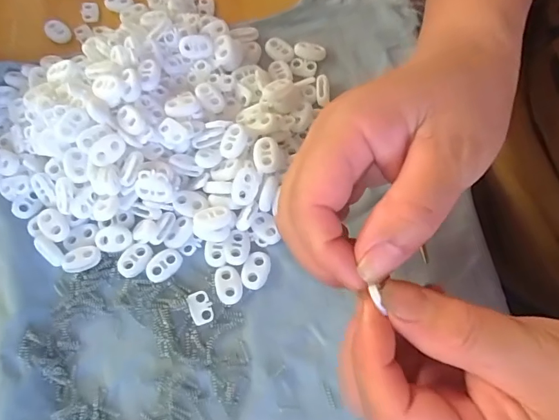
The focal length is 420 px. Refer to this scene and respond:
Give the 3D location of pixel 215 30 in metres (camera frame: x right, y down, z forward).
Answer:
(-0.046, -0.125, 0.289)

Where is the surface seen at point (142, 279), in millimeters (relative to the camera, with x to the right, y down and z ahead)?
(-81, 41, 237)

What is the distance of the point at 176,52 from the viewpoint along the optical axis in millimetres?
280

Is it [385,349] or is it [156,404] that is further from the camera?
[156,404]

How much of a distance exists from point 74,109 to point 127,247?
90 millimetres

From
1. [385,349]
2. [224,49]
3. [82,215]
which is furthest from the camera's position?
[224,49]

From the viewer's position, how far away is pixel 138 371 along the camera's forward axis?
21.9 cm

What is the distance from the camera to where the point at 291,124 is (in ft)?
0.873

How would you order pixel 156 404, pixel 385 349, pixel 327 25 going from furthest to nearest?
pixel 327 25 > pixel 156 404 > pixel 385 349

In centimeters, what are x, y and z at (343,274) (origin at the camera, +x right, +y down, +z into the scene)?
(2.4, 2.5, 16.1)

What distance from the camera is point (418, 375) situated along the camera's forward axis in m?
0.182

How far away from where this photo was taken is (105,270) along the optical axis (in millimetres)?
239

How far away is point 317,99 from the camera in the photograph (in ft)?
0.912

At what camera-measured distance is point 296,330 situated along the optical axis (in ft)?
0.761

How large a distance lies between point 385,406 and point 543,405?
5.2cm

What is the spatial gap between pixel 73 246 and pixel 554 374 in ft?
0.778

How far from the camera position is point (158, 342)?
0.735 ft

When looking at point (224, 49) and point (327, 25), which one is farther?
point (327, 25)

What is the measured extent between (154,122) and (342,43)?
14.7 cm

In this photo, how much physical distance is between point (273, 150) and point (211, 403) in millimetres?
144

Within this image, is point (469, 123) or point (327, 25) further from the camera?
point (327, 25)

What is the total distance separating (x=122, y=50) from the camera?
262 mm

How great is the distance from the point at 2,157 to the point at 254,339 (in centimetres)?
19.0
